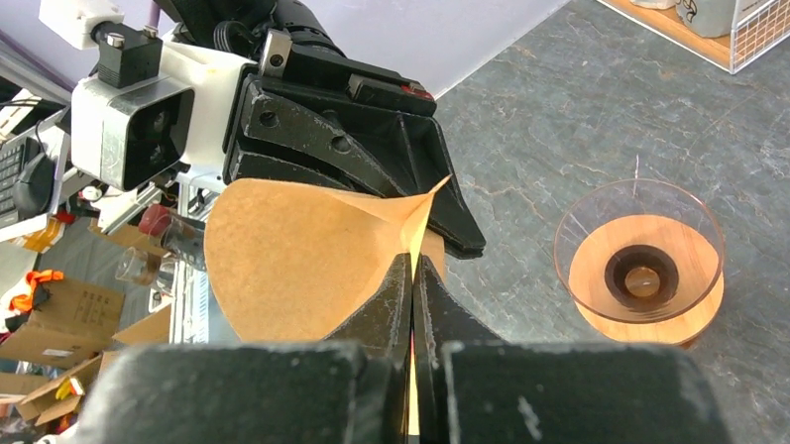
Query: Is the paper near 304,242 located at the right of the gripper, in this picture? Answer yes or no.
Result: no
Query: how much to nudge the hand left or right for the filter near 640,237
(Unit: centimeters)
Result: right 20.4 centimeters
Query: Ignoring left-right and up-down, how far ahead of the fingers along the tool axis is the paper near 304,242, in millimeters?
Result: 10 millimeters
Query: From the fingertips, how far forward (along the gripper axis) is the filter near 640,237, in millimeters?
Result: 144 millimeters
